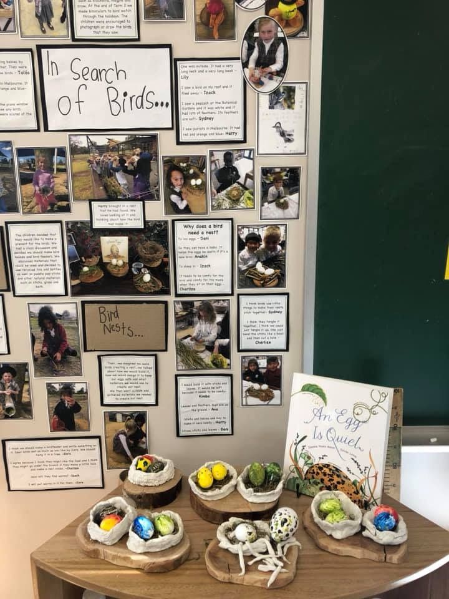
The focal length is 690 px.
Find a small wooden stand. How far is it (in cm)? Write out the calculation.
Pixel: (355, 544)
Edges: (305, 529), (406, 559)
Apparent size = √((406 - 305)² + (559 - 529)²) = 105 px
Real size ≈ 23.5 cm
Distance = focal length × real size / apparent size = 690 × 23.5 / 105 = 154.4 cm
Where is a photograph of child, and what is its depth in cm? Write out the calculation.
Pixel: (114, 167)
Edges: (70, 166), (158, 168)
Apparent size = √((158 - 70)² + (168 - 166)²) = 88 px
Real size ≈ 22.3 cm
Distance = focal length × real size / apparent size = 690 × 22.3 / 88 = 174.9 cm
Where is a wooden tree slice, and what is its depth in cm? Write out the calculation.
Pixel: (130, 556)
Edges: (77, 541), (184, 560)
Apparent size = √((184 - 77)² + (560 - 541)²) = 109 px
Real size ≈ 24.0 cm
Distance = focal length × real size / apparent size = 690 × 24.0 / 109 = 151.9 cm
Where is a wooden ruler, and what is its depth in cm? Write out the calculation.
Pixel: (395, 448)
Edges: (391, 496), (398, 389)
Apparent size = √((398 - 391)² + (496 - 389)²) = 107 px
Real size ≈ 27.9 cm
Distance = focal length × real size / apparent size = 690 × 27.9 / 107 = 179.9 cm
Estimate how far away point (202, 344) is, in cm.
184.3
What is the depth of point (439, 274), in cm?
179.4
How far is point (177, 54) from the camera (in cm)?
169.2
